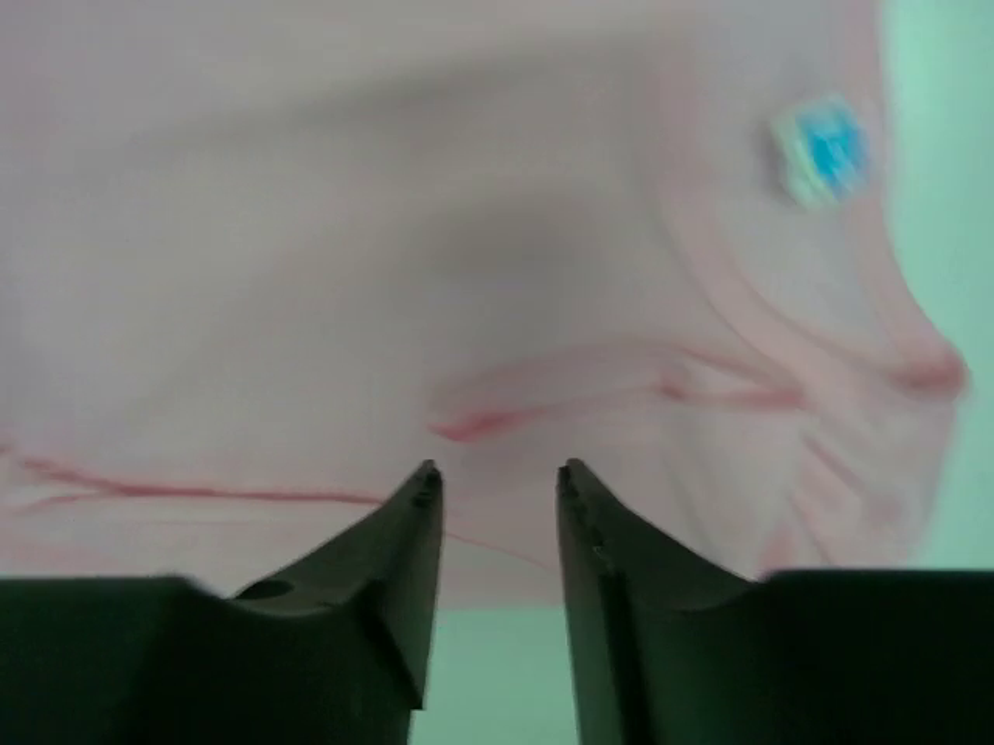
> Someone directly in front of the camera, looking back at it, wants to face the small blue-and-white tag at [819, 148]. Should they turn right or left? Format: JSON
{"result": "left"}
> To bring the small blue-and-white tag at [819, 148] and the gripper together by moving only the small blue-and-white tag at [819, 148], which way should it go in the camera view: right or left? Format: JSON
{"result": "left"}
